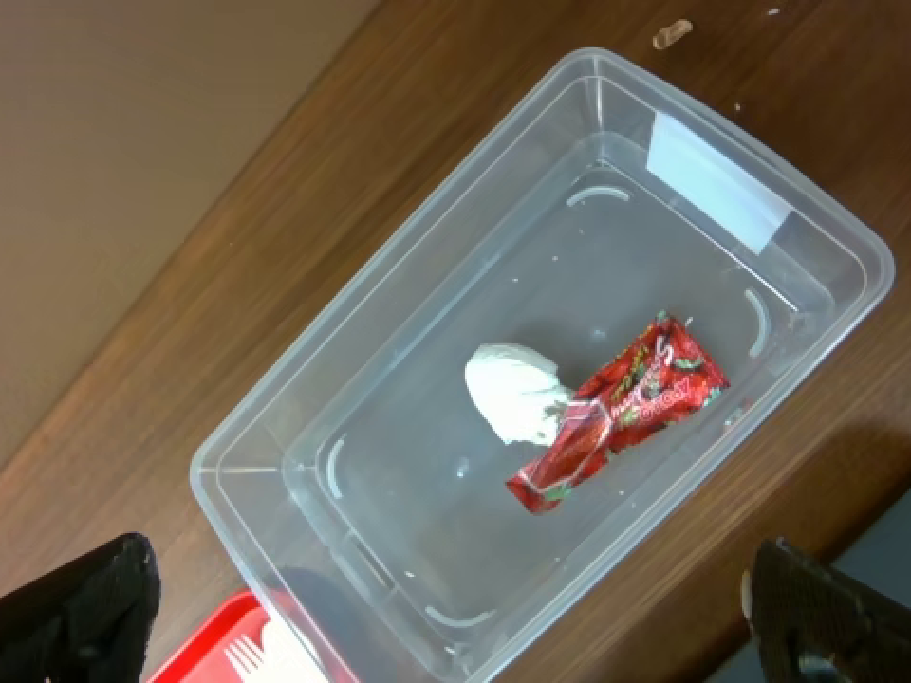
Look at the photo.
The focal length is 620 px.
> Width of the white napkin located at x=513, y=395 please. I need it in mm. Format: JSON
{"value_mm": 61}
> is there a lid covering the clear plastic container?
no, it's open
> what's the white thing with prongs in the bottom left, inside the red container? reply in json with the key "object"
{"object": "fork"}
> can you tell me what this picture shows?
a clear plastic container on a wooden surface holds a shiny red wrapper and a crumpled white piece of paper or tissue, with part of a red container at the bottom left and dark gripper fingers at the lower edges.
